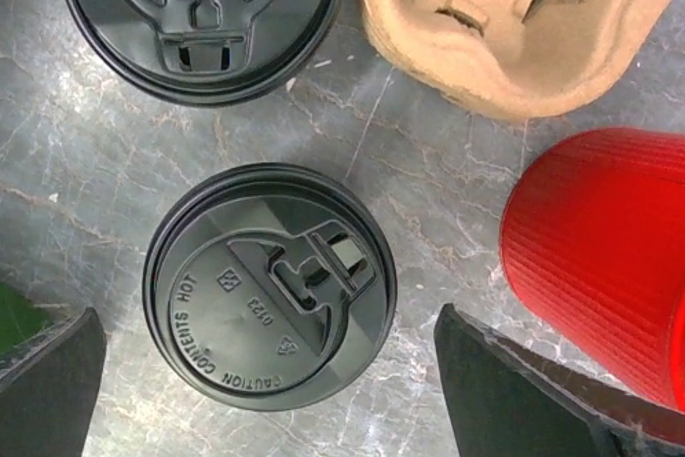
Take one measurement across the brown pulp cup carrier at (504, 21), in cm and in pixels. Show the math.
Physical size ≈ 10.2 cm
Opposite edges: (365, 21), (655, 21)
Size in the image = 655 − 365 = 290 px
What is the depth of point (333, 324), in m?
0.201
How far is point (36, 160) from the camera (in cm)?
28.9
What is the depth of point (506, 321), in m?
0.316
